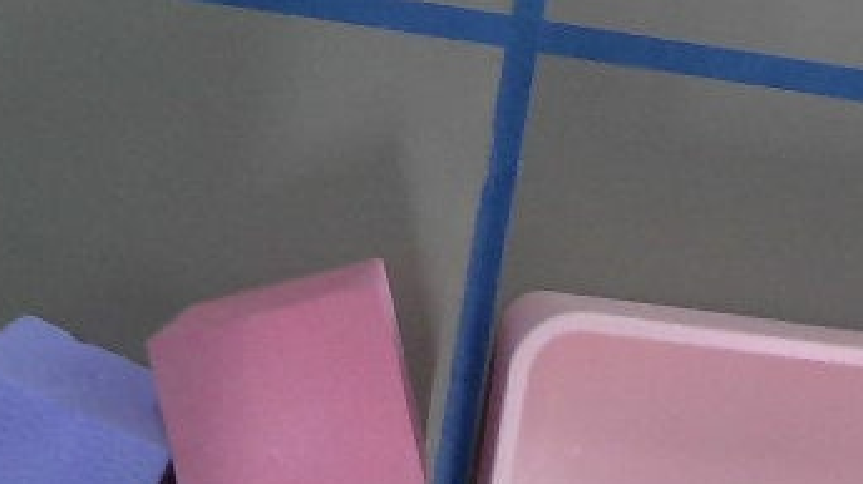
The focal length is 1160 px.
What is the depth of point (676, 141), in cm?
35.5
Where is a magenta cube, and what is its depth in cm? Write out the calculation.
Location: (279, 379)
Edges: (171, 444), (407, 385)
Size in the image = sqrt((407 - 171)**2 + (444 - 385)**2) = 243 px
Physical size ~ 6.1 cm
Distance = focal length * physical size / size in the image = 1160 * 6.1 / 243 = 29.1 cm
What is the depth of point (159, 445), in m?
0.292
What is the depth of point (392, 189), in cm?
35.1
